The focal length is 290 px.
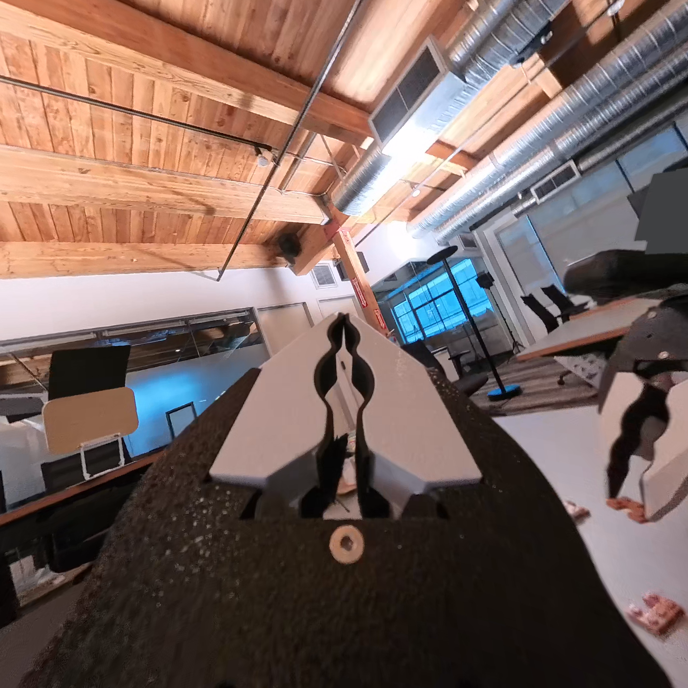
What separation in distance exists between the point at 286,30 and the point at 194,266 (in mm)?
2790

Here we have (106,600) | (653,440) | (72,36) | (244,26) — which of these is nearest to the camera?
(106,600)

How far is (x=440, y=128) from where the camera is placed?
2508 millimetres

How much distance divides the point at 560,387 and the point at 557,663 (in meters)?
3.697

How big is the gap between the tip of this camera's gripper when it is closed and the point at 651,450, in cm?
27.3

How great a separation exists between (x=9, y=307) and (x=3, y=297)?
0.395 feet

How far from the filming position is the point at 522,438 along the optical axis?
482mm

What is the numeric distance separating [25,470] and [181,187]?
308.1 cm

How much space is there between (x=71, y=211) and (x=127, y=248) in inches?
27.66

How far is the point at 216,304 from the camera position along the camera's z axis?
4.148 meters

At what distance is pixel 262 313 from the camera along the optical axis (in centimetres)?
457.8

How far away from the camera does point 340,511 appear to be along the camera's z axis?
474mm

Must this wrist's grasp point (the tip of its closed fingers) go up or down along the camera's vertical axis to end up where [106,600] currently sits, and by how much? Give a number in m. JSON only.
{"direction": "down", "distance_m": 0.056}

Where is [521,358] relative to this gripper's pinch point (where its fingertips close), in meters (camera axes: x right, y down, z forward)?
(0.975, 0.095, 1.434)

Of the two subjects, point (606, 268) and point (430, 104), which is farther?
point (430, 104)

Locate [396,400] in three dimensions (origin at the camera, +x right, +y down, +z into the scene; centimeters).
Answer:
(1.5, 1.6, 8.4)

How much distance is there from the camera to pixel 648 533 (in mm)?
227

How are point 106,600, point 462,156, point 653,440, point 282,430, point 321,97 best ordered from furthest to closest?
point 462,156, point 321,97, point 653,440, point 282,430, point 106,600

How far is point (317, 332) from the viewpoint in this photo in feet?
0.377

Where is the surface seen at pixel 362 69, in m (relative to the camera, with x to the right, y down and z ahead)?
(0.169, -2.506, 2.637)

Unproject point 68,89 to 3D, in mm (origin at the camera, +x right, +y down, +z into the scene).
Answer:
(-1921, -1781, 2017)

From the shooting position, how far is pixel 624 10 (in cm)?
306.1

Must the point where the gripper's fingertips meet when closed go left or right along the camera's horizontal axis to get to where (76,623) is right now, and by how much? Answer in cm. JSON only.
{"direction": "left", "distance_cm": 4.1}

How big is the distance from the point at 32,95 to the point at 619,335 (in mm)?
3798

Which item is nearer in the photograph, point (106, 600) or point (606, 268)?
point (106, 600)

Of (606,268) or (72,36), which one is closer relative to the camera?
(606,268)

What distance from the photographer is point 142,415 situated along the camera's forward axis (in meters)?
3.351
